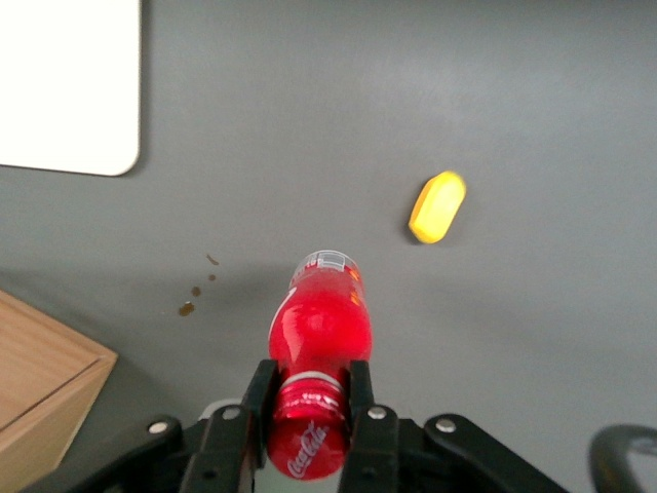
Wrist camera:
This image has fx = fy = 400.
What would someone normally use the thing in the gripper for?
Holding a soft drink
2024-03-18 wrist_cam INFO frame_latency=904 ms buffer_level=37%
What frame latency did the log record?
The log recorded a frame latency of 904 ms.
For this image, determine the depth of the bottle at (319, 329). Say it as you would aloud.
seventeen centimetres
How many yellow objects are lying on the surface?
Just one
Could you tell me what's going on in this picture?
A black gripper is holding a red Coca-Cola bottle over a plain grey surface. A small yellow object lies nearby, with a few brown spots on the surface to the left. A white flat item and a wooden piece show at the left edge.
how far away is the tray at (67, 82) from the camera in this shot
Say it as you would aloud.
forty-five centimetres
